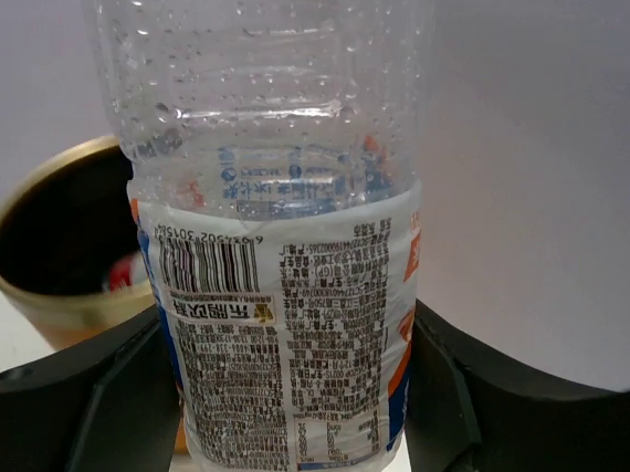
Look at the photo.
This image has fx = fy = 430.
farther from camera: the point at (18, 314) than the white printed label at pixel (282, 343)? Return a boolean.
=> True
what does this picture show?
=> A clear plastic bottle with a printed label between two black gripper fingers, with a round open container behind it.
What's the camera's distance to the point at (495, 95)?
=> 323 mm
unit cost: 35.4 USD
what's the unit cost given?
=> 35.4 USD
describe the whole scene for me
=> A clear plastic bottle with droplets on its wall and a white label covered in dark print and a barcode fills the middle of the view, between black gripper fingers. Behind it on the left is a yellowish-tan round container with a dark interior and something red inside. The background is a plain grey surface.
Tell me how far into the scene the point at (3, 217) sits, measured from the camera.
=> 367 mm
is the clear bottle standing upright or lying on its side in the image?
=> upright in the image
